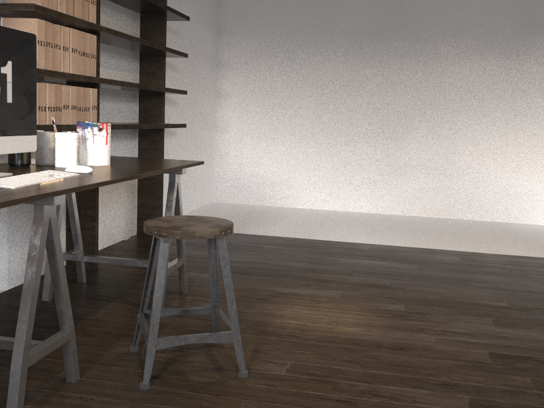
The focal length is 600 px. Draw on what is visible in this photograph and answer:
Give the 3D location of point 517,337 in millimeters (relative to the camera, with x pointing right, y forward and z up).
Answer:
(1058, 2588, -577)

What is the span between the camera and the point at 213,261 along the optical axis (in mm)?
2317

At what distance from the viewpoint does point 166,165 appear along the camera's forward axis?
109 inches

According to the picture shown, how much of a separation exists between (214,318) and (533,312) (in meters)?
1.61

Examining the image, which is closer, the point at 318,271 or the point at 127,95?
the point at 318,271

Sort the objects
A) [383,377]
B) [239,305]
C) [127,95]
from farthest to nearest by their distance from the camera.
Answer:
[127,95], [239,305], [383,377]

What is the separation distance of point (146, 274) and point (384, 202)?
13.2 ft

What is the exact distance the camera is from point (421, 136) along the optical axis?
5.75 m

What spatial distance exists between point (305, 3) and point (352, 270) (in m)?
3.21

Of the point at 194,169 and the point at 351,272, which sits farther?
the point at 194,169

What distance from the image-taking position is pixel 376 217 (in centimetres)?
567

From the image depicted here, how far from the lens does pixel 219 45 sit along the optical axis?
19.8ft

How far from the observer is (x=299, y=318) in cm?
273

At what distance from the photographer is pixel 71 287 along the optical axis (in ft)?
10.1

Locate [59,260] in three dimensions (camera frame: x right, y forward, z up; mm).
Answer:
(-652, 1865, -173)

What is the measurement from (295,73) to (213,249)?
3.93 meters

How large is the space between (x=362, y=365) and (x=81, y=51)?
2033mm

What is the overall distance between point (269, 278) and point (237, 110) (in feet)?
9.97

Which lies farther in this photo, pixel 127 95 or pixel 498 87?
pixel 498 87

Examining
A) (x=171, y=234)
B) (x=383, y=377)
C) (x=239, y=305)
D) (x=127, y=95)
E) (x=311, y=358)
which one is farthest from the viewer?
(x=127, y=95)

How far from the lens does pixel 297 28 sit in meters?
5.85

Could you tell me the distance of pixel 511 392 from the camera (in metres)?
2.06

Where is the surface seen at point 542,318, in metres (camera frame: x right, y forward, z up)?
(1.29, 2.85, -0.55)
